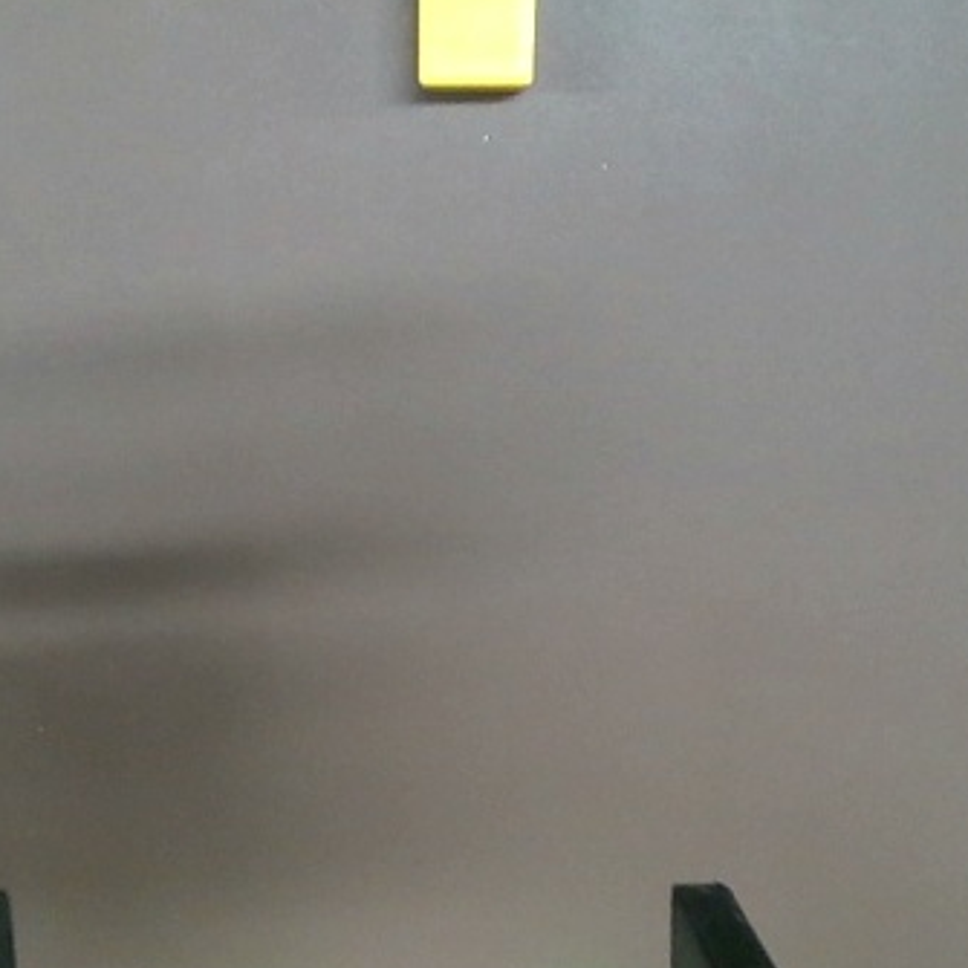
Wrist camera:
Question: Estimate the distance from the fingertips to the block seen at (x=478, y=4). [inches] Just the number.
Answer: 16.6

